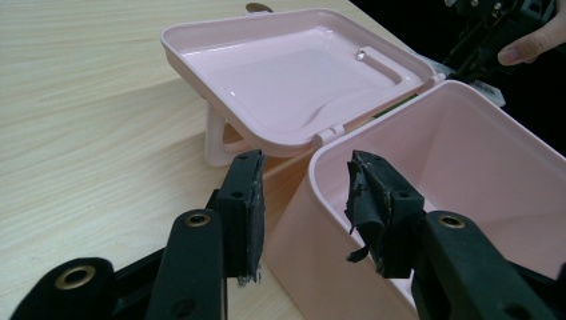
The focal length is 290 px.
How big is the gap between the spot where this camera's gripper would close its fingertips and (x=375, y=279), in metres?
0.07

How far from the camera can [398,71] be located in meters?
0.29

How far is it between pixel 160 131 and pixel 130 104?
4.7 cm

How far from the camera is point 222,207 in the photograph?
0.07 meters

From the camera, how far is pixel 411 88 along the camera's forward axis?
10.19 inches

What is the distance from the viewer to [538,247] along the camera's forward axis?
25.6cm

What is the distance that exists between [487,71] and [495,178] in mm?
119

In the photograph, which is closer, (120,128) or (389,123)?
(389,123)

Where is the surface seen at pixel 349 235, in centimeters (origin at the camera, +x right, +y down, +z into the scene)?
(3.2, 3.6, 13.7)

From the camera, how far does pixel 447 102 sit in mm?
276

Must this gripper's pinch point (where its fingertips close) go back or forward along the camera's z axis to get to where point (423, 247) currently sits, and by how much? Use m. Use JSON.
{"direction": "back", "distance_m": 0.043}

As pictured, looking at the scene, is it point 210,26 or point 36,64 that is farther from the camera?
point 36,64

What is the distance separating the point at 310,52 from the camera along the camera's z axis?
0.981 feet

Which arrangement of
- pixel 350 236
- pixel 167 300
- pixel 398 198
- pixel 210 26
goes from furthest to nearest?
1. pixel 210 26
2. pixel 350 236
3. pixel 398 198
4. pixel 167 300

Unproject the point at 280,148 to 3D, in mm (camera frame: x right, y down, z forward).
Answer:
(0, -6, 172)

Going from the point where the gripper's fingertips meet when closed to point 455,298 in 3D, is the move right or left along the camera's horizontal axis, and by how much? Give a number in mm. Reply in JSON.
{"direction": "right", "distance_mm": 21}

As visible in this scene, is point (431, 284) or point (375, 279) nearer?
point (431, 284)

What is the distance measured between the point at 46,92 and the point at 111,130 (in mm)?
77

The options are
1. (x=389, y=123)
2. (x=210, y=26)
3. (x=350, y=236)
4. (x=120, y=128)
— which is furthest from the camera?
(x=120, y=128)

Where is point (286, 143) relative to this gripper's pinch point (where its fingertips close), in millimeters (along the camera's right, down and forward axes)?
(-8, -16, 57)

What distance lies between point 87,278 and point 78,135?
0.855 ft

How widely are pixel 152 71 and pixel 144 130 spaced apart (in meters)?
0.09

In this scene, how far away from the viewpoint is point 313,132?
0.19 meters

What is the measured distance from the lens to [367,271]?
13.9 cm

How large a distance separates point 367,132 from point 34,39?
0.37 m

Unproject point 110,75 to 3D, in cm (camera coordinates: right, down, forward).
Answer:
(-19.0, -9.3, 31.8)

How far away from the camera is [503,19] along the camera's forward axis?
0.29 m
